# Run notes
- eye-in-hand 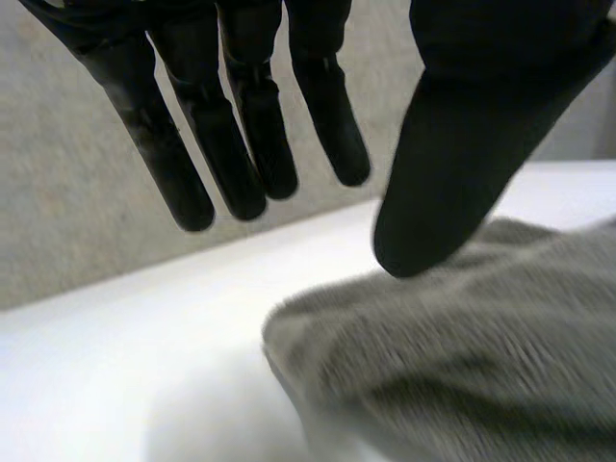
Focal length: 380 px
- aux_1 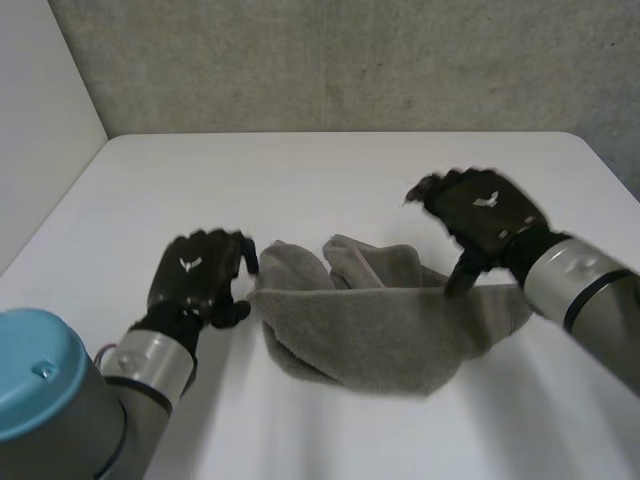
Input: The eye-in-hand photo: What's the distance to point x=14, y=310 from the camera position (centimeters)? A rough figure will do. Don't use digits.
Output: sixty-one centimetres
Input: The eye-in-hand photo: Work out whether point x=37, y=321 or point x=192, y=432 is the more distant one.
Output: point x=37, y=321
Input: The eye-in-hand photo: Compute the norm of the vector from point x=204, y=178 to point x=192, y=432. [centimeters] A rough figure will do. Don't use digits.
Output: forty-nine centimetres
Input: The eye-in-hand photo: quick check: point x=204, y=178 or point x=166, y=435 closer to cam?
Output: point x=166, y=435
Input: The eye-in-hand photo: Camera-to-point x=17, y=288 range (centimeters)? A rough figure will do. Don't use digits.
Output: sixty-two centimetres
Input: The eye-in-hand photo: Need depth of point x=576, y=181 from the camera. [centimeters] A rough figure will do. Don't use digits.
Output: sixty-one centimetres
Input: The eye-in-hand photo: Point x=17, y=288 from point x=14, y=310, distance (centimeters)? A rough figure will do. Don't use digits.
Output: four centimetres
